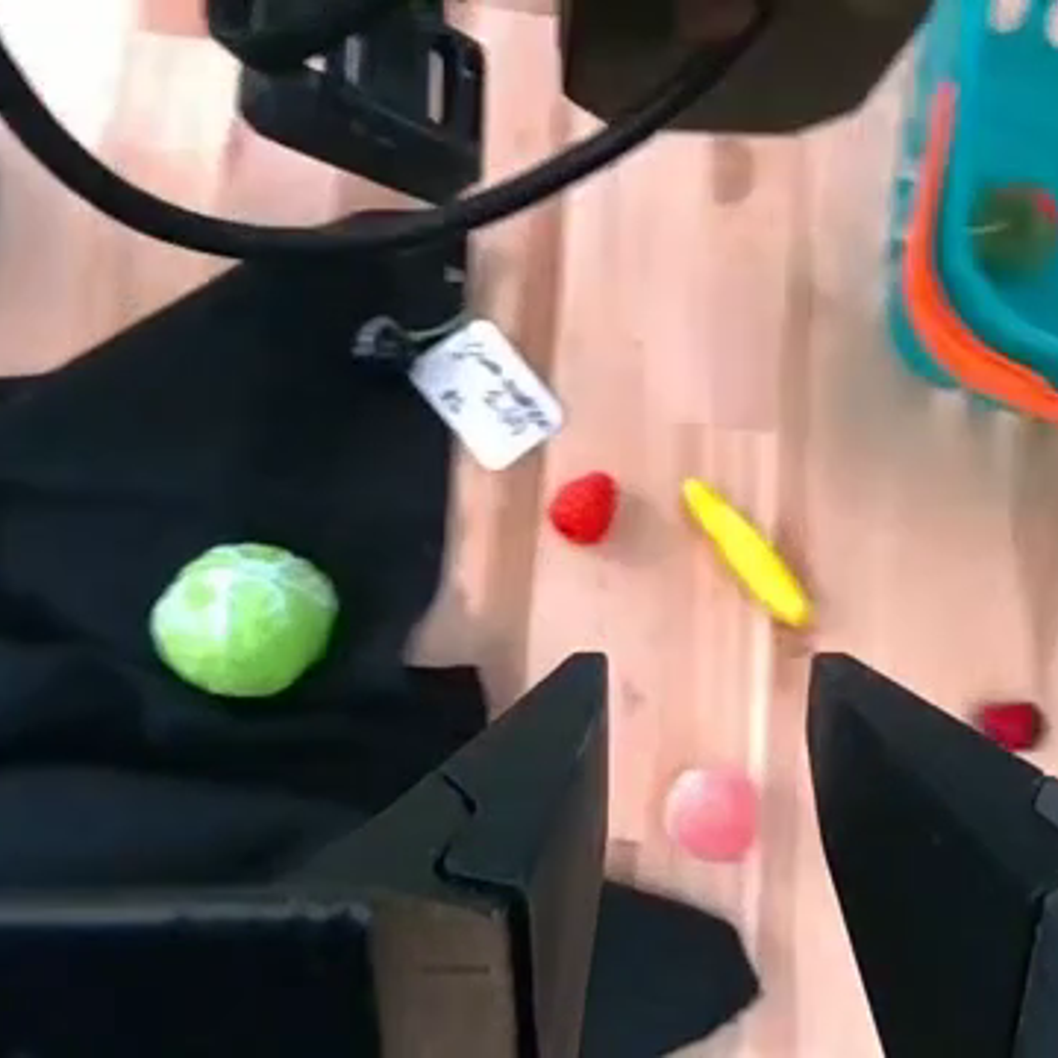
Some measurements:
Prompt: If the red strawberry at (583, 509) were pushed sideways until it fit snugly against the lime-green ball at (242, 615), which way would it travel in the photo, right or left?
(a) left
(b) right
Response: a

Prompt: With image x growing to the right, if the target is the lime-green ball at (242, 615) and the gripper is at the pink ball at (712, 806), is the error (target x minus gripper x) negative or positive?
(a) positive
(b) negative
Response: b

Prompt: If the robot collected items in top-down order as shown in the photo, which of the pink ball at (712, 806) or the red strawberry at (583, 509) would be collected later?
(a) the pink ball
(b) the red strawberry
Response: a

